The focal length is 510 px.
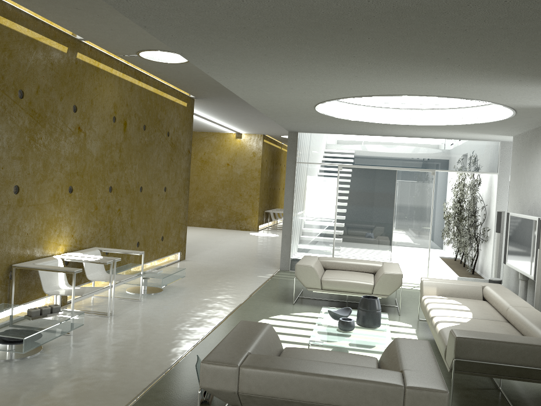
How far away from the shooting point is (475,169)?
30.6ft

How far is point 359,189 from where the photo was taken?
9.70 metres

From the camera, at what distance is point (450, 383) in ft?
15.1

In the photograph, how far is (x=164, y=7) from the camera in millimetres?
3087

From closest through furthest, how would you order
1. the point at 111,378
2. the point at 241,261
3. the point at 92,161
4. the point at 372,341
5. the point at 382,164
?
the point at 111,378 < the point at 372,341 < the point at 92,161 < the point at 382,164 < the point at 241,261

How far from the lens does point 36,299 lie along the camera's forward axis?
5.97m

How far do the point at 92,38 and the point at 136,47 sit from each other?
54 cm

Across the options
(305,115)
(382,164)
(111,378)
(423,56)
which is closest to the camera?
(423,56)

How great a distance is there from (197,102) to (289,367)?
28.4ft

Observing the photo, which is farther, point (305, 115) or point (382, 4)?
point (305, 115)

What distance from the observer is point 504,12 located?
2.78 meters

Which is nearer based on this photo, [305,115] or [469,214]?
[305,115]

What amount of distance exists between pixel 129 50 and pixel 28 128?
1844mm

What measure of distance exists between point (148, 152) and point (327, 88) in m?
4.20

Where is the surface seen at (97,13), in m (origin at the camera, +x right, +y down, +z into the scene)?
(-1.76, -1.93, 5.24)

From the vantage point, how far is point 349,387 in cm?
300

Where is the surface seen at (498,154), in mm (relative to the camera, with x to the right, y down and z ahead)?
(4134, -874, 9244)

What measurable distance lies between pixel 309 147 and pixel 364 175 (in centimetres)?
119

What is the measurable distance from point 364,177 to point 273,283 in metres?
2.69

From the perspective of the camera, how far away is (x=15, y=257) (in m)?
5.52

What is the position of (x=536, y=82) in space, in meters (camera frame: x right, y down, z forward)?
(2.32, -1.05, 4.42)

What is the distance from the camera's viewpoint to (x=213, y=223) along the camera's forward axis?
17737mm
